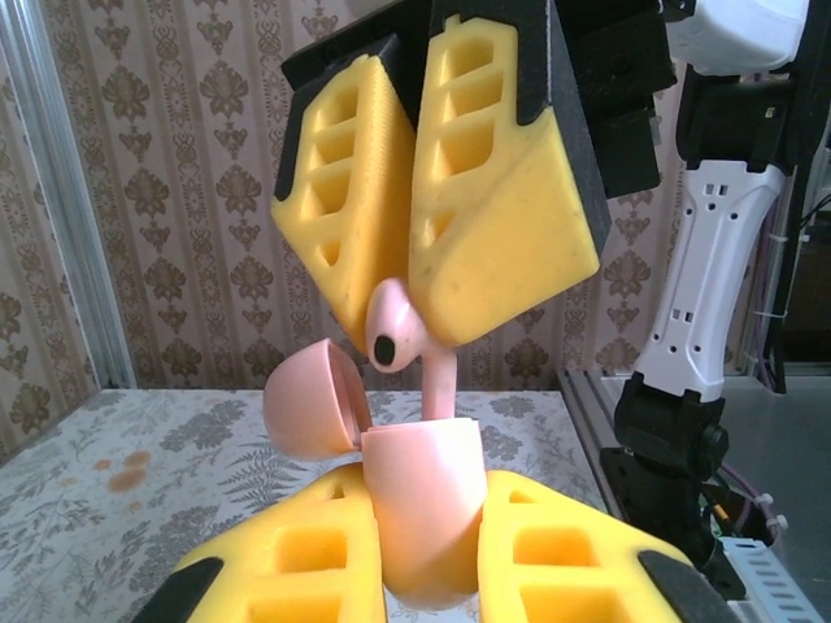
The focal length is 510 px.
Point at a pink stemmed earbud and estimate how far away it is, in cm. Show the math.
Pixel: (397, 331)
Opposite edges: (370, 301), (454, 411)
Apparent span = sqrt((454 - 370)^2 + (411 - 301)^2) = 138 px
Actual span ≈ 2.4 cm
Depth = focal length * actual span / apparent span = 510 * 2.4 / 138 = 8.9 cm
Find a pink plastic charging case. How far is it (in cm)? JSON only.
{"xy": [418, 500], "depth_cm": 7.4}
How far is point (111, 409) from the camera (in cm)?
72.8
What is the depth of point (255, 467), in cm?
59.1
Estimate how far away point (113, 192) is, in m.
0.74
